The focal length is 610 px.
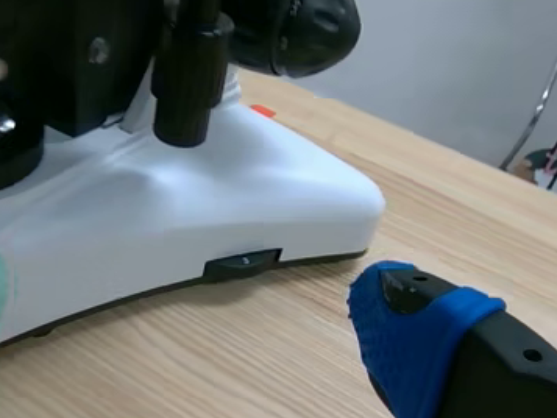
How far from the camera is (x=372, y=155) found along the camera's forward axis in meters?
0.467

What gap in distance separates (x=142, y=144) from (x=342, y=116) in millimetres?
267

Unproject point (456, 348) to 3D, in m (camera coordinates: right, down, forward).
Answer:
(0.029, 0.023, 0.099)

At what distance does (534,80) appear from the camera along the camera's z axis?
1288 mm

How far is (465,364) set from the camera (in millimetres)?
98

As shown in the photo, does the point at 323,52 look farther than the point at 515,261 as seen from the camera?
No

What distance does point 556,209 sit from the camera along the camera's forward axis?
46.1 centimetres

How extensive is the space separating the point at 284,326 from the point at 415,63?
3.683 ft

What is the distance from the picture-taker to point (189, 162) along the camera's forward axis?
0.934 ft

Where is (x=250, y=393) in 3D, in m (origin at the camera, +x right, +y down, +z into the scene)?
(-0.012, 0.080, 0.257)

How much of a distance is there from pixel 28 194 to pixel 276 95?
1.047 ft

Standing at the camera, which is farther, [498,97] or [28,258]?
[498,97]

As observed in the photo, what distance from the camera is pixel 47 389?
0.233 meters

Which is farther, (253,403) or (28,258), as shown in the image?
(253,403)

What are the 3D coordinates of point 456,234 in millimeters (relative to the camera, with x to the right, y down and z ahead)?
(113, 17, 404)

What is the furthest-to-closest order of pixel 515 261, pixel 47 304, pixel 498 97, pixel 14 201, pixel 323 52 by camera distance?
pixel 498 97 → pixel 515 261 → pixel 323 52 → pixel 47 304 → pixel 14 201

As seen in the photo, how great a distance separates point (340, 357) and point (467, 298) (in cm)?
19.4

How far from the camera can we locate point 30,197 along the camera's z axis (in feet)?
0.726

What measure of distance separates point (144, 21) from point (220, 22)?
4.5 cm

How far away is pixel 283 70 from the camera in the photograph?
27.1cm

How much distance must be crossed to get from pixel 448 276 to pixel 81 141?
0.223 metres

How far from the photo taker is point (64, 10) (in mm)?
218

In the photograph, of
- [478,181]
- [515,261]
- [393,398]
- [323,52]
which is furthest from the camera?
[478,181]
